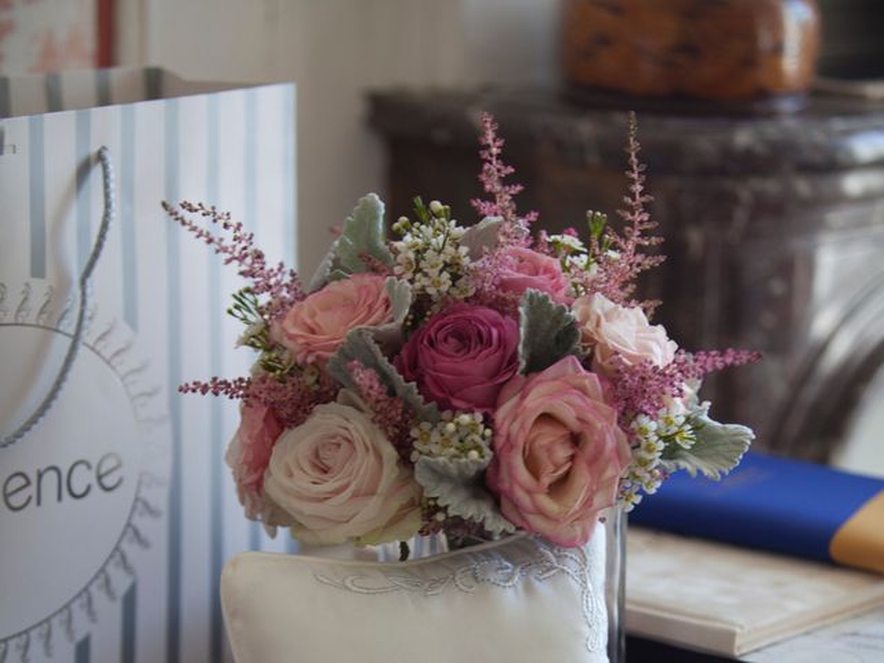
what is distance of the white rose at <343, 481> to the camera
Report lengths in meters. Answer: The camera is separated from the white rose at <343, 481> by 1.034m.
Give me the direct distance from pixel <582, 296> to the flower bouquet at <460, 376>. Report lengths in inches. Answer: In the real scene, pixel <582, 296> and the flower bouquet at <460, 376> are separated by 3.4in, point to point.
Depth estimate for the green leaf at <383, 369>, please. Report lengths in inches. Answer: From where the picture was taken, the green leaf at <383, 369> is about 40.8in away.
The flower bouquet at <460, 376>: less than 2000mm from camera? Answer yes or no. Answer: yes
